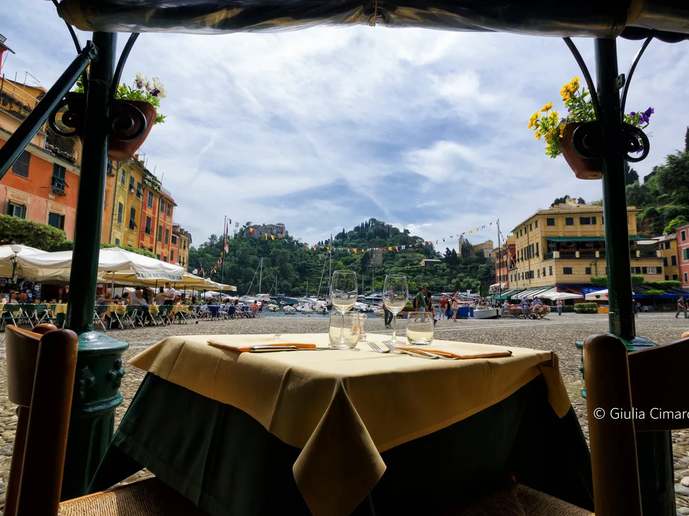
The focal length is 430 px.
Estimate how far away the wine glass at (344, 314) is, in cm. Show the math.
Edge pixels: (344, 270), (344, 348)
Real size: about 33.0 cm
Size in pixels = 348 - 270 = 78 px
Distance = focal length * real size / size in pixels = 430 * 33.0 / 78 = 181.9 cm
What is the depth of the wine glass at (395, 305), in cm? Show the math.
Edge pixels: (395, 274), (395, 344)
Real size: about 30.7 cm
Size in pixels = 344 - 274 = 70 px
Distance = focal length * real size / size in pixels = 430 * 30.7 / 70 = 188.6 cm
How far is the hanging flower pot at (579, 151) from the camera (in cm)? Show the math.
Edge pixels: (582, 122), (582, 179)
Real size: about 30.0 cm
Size in pixels = 179 - 122 = 57 px
Distance = focal length * real size / size in pixels = 430 * 30.0 / 57 = 226.3 cm
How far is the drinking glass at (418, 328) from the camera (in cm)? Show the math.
Edge pixels: (420, 311), (420, 345)
Real size: about 13.3 cm
Size in pixels = 345 - 311 = 34 px
Distance = focal length * real size / size in pixels = 430 * 13.3 / 34 = 168.2 cm
